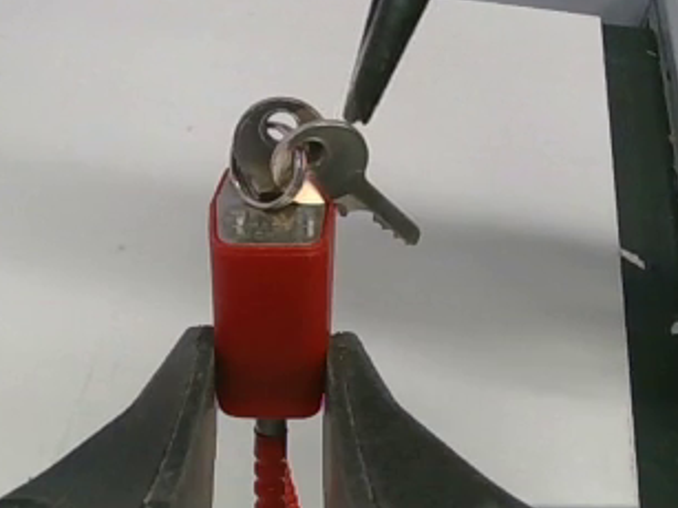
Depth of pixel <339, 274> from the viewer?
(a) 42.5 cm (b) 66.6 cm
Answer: a
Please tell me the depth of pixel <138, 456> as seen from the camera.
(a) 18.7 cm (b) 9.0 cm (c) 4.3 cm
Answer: b
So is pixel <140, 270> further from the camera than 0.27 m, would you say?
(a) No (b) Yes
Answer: b
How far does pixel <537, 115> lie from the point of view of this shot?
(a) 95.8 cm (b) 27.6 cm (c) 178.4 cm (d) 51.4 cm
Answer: d
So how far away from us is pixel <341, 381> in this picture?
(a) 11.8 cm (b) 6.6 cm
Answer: a
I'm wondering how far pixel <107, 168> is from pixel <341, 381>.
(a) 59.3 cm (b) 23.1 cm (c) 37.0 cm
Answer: c
